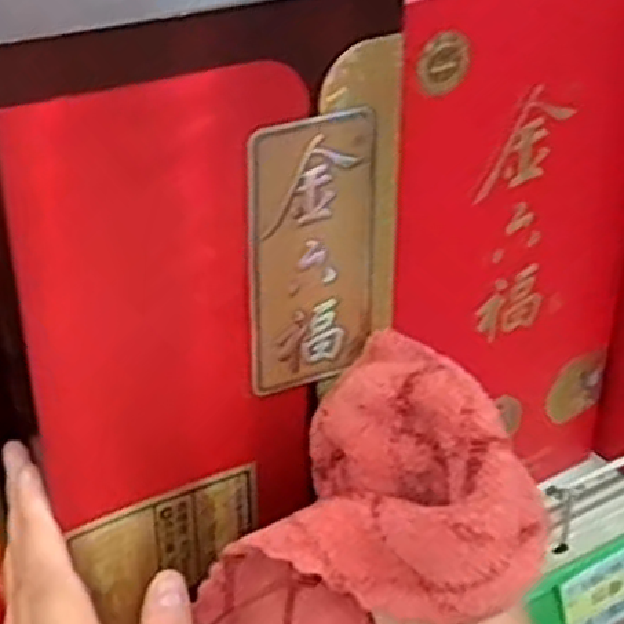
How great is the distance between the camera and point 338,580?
1.168 feet

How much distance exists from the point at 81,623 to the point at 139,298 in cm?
12.1

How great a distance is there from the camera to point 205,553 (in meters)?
0.41

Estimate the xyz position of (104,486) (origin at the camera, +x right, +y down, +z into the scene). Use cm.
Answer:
(-7.9, 6.7, 36.4)

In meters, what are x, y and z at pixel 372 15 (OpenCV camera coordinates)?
(0.021, -0.103, 0.334)

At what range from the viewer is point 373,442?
363 millimetres

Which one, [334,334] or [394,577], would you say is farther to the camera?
[334,334]

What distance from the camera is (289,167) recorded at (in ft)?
1.14

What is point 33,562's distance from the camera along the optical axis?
352 millimetres

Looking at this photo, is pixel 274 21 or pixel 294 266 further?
pixel 294 266

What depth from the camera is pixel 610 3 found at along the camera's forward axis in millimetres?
425

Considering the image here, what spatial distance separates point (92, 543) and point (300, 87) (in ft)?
0.62

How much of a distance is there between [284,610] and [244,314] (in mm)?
122

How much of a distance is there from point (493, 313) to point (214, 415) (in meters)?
0.16

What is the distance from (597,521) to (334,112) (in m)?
0.30

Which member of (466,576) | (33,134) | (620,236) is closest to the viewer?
(33,134)

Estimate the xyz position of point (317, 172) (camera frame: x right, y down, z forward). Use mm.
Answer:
(2, -51, 354)

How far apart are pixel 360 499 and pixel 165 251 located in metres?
0.12

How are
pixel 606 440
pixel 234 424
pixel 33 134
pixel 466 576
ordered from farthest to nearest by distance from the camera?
1. pixel 606 440
2. pixel 234 424
3. pixel 466 576
4. pixel 33 134

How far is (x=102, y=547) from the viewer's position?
14.65 inches

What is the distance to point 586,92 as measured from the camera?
0.44 metres

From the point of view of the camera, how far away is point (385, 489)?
36.7 centimetres

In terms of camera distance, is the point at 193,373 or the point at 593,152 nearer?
the point at 193,373
